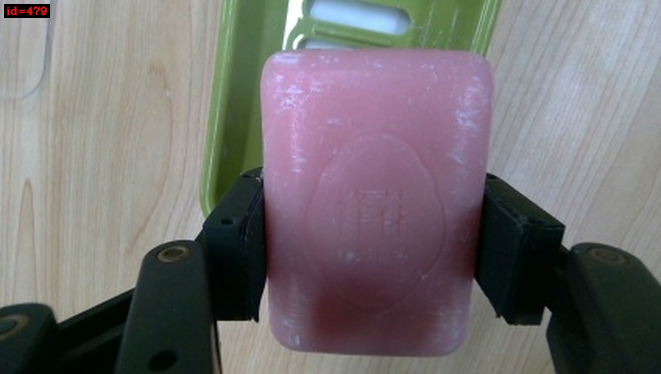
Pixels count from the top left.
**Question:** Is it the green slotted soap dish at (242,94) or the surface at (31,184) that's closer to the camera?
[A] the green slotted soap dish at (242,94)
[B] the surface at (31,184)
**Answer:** [A]

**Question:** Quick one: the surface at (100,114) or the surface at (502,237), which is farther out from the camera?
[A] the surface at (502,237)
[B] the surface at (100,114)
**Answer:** [B]

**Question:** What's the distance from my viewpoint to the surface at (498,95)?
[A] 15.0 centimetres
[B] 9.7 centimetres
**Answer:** [A]

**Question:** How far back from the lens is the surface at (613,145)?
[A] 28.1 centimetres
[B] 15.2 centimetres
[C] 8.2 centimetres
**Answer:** [B]

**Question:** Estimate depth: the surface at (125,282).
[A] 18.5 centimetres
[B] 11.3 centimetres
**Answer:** [A]

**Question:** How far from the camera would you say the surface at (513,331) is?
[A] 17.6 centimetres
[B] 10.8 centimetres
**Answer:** [A]

